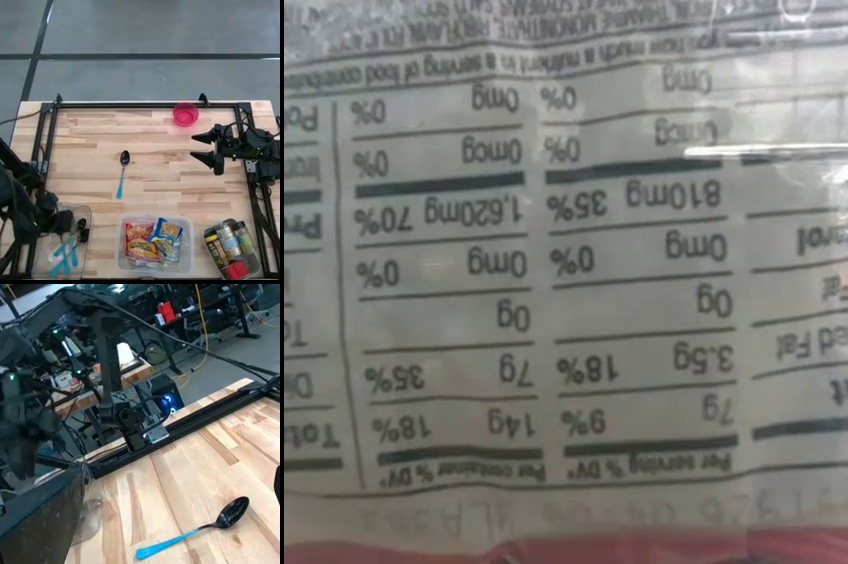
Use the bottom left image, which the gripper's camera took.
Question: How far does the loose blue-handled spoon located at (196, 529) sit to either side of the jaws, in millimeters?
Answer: Right: 51 millimeters

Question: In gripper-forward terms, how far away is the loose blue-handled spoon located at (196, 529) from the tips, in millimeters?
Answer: 275 millimeters

